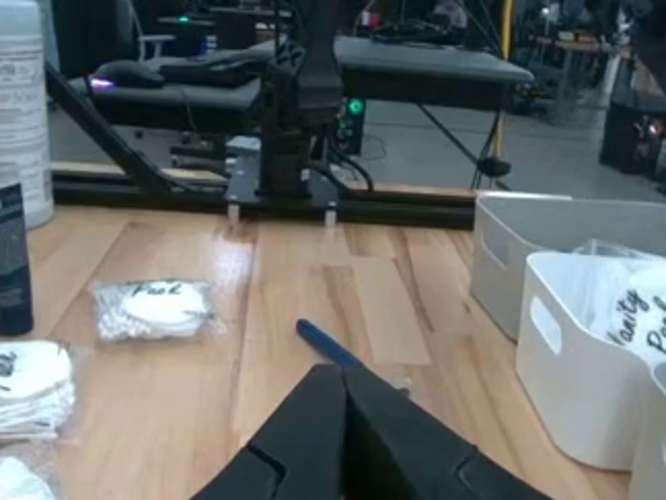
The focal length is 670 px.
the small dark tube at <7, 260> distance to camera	44 cm
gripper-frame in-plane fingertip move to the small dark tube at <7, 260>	20 cm left, 9 cm down
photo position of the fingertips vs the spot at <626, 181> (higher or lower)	lower
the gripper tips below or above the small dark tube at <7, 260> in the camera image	below
